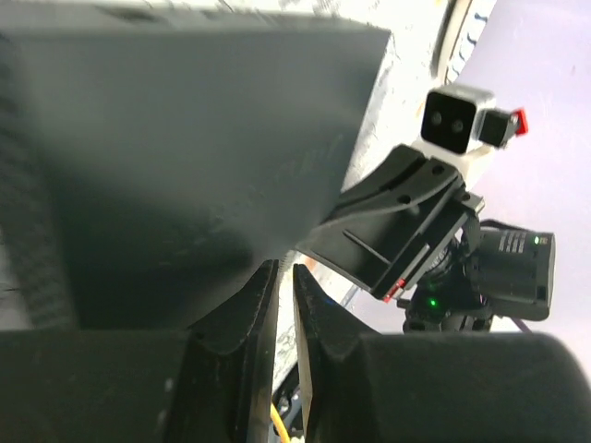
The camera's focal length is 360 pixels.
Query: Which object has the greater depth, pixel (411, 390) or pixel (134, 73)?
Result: Pixel (134, 73) sits farther back.
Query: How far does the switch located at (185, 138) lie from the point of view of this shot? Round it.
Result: The switch located at (185, 138) sits about 9 cm away.
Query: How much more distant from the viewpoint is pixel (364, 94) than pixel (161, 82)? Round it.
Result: Approximately 10 cm.
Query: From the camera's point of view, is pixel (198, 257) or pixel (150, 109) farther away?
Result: Probably pixel (198, 257).
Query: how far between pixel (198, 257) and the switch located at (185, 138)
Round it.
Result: I get 4 cm.
